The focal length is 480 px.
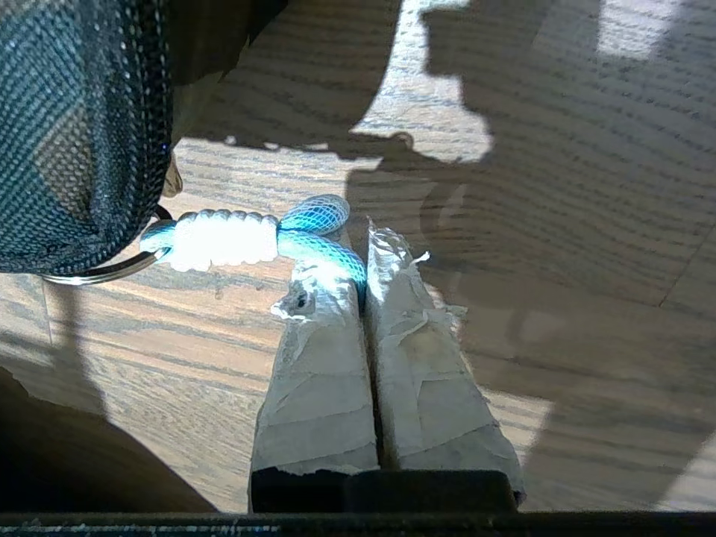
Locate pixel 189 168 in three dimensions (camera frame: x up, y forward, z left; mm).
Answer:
(49, 229, 84)

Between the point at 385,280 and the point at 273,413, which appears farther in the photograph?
the point at 385,280

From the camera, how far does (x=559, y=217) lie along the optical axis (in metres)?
0.227

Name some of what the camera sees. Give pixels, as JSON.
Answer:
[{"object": "metal ring", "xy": [104, 271]}]

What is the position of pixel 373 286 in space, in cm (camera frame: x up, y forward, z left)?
(-0.4, 10.4, -0.3)

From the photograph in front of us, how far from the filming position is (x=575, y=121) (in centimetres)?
20.5

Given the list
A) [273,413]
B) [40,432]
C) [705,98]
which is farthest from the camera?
[40,432]

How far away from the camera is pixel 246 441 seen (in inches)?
12.82

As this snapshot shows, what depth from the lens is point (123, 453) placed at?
1.136 ft

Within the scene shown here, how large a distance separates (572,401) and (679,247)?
0.340 feet

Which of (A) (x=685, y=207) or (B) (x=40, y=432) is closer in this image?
(A) (x=685, y=207)

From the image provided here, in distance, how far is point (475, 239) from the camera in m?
0.236

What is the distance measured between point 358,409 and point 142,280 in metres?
0.228

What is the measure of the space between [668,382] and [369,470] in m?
0.265

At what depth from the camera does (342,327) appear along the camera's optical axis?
0.294ft

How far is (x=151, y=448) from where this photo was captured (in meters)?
0.340

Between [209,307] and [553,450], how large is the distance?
229mm

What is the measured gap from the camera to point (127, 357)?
0.296m
